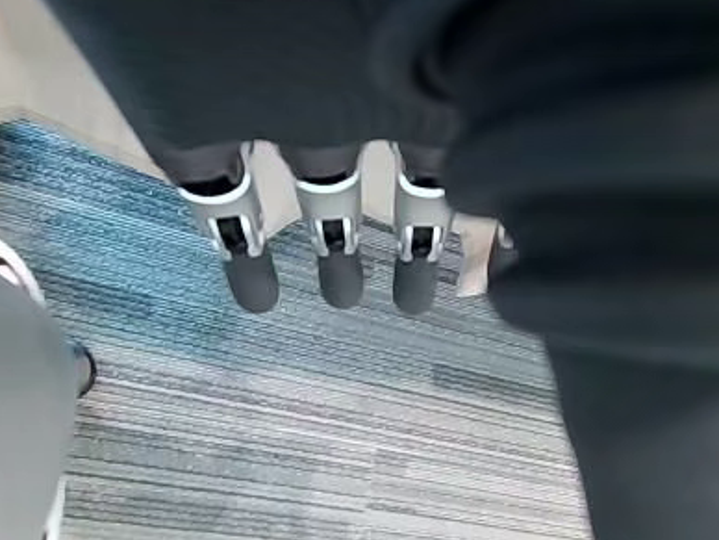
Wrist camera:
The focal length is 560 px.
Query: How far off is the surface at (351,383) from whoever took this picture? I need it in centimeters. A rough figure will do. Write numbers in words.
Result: sixty-one centimetres
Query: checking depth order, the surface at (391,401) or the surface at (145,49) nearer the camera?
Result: the surface at (145,49)
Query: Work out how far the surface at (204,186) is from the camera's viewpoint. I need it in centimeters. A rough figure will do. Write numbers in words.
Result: fourteen centimetres
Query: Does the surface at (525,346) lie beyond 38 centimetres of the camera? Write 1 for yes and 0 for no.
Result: 1
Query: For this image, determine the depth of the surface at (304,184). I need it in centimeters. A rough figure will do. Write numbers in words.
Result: fifteen centimetres
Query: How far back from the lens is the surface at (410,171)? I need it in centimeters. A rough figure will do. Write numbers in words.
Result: fourteen centimetres
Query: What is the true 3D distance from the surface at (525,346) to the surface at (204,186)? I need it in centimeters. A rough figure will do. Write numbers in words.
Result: sixty-two centimetres
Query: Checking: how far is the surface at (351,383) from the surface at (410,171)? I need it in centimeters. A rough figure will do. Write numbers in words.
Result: fifty centimetres
